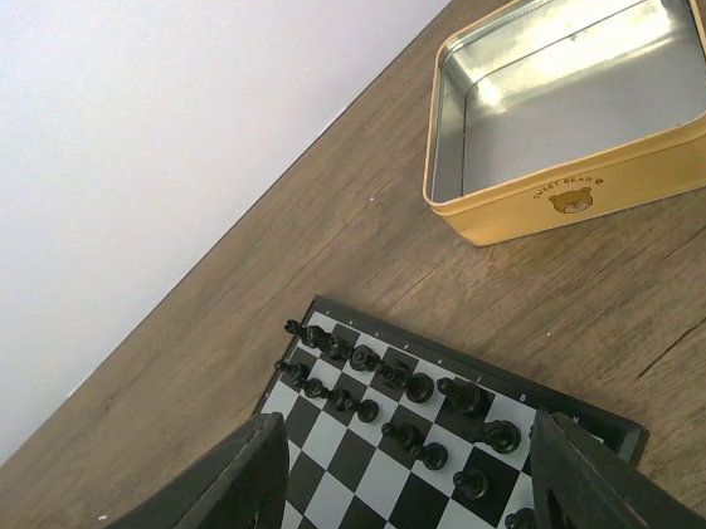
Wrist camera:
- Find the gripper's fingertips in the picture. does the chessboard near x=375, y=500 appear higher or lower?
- Lower
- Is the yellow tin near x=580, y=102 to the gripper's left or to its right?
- Right!
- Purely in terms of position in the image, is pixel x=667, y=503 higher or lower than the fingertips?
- Lower
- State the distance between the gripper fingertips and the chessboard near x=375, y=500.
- roughly 23.3 cm
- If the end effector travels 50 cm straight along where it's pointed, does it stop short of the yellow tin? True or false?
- False
